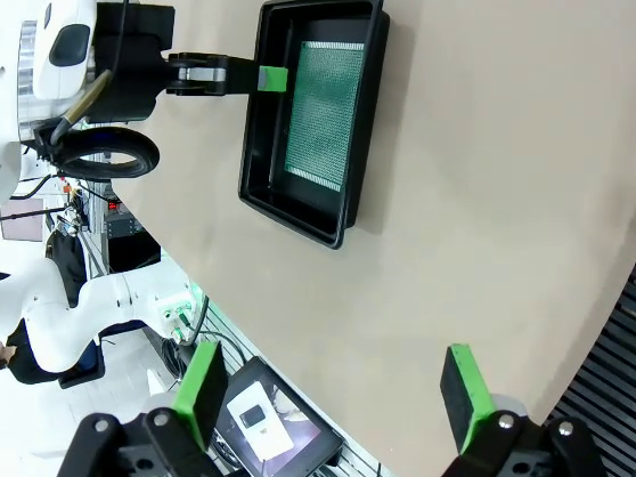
What's the camera depth reading for the spot at pixel [62, 33] (centimeters)?
17.8 cm
What's the camera depth reading for the spot at pixel [285, 2] (centimeters)?
30.0 cm
What's the camera depth reading for the spot at pixel [556, 6] (centimeters)?
17.9 cm
What's the camera depth reading for the spot at pixel [73, 215] (centimeters)?
190.2 cm
